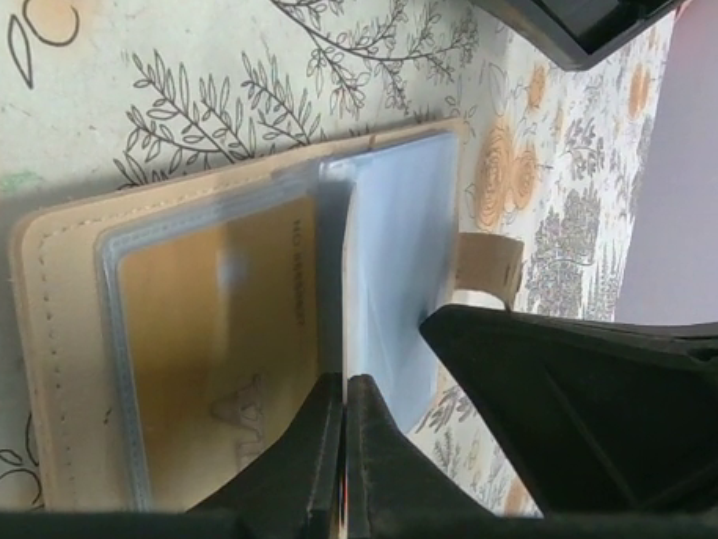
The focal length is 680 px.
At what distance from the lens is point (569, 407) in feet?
0.630

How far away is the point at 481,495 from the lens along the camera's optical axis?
0.338 metres

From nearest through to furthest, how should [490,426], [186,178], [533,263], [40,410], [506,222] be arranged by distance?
[40,410]
[186,178]
[490,426]
[506,222]
[533,263]

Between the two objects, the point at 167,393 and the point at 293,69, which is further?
the point at 293,69

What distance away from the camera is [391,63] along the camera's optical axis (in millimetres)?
188

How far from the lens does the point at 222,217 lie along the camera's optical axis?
13.4cm

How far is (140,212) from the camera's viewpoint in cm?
11.7

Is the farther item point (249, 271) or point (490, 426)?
point (490, 426)

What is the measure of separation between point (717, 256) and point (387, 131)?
0.522 meters

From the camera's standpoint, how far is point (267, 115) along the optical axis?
146 mm

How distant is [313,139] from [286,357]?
0.171 feet

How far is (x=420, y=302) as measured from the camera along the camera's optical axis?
216 mm

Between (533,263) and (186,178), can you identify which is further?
(533,263)

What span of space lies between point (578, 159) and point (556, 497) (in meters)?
0.242

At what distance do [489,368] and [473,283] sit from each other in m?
0.036

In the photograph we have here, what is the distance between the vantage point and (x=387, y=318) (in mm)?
197

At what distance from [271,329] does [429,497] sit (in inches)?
3.11

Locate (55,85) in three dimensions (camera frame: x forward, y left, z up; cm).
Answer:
(10.2, 4.6, 2.8)

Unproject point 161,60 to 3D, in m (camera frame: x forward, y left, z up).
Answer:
(0.119, 0.034, 0.036)

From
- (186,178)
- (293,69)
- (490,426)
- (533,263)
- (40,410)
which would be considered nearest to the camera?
(40,410)

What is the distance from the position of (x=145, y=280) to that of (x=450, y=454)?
199mm

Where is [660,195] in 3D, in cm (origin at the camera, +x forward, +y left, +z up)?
(63.1, -28.1, 6.8)

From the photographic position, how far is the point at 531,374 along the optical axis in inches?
7.79
